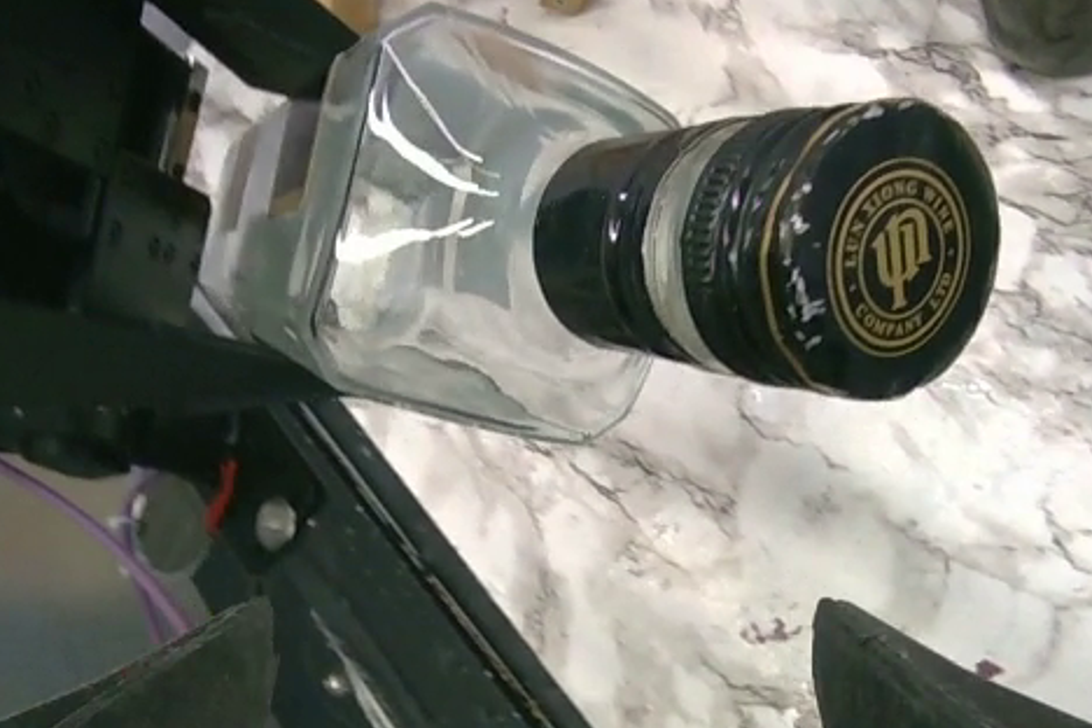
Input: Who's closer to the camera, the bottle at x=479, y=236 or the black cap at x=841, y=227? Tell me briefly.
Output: The black cap is the nearer one.
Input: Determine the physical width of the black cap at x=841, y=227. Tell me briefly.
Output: About 3.1 cm across.
